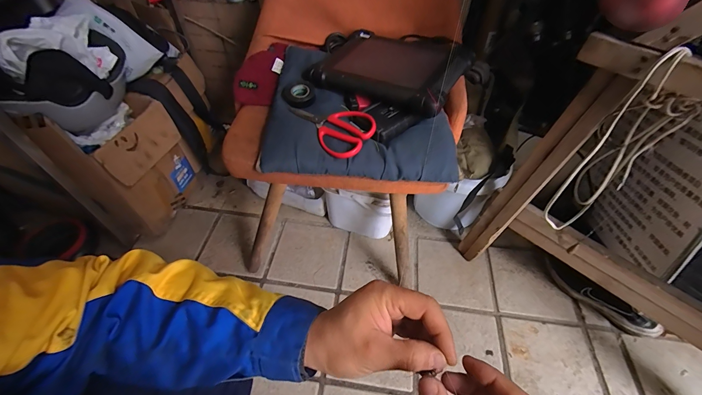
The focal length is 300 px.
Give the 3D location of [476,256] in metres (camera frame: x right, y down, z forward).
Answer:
(0.369, 0.174, 0.894)

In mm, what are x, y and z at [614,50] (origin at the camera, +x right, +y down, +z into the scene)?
(400, -224, 463)

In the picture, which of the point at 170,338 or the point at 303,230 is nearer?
the point at 170,338

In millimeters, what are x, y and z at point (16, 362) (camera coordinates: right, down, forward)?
(-253, 124, 230)

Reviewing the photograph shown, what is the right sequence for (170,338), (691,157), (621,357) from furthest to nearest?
(621,357)
(691,157)
(170,338)

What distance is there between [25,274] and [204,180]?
84.7 centimetres

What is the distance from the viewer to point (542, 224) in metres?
0.73

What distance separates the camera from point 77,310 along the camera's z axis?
0.882ft

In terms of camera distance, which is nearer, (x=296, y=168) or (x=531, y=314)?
(x=296, y=168)

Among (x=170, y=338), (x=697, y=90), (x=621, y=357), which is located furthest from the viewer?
(x=621, y=357)

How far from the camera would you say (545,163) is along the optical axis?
2.061 ft

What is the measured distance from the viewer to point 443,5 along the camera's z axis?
669mm

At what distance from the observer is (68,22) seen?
24.60 inches

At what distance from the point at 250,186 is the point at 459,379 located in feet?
2.85

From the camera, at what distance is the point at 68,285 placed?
27.2 cm

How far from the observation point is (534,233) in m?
0.75

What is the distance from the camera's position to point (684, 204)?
0.61 meters

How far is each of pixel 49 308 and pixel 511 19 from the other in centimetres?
111.7

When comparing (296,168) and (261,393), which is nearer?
(296,168)

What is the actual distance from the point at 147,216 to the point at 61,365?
73.5cm

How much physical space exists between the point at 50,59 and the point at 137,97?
0.775ft

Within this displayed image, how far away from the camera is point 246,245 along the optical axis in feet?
2.98

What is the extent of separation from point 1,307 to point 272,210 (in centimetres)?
51.7
